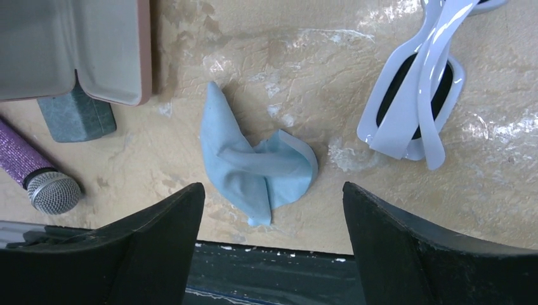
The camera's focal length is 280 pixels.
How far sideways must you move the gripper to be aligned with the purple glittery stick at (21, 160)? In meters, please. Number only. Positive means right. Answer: -0.322
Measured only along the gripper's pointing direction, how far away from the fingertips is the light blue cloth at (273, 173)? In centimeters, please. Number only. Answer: 4.5
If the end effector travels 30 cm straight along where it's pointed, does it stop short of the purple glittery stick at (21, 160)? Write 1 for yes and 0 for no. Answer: 0
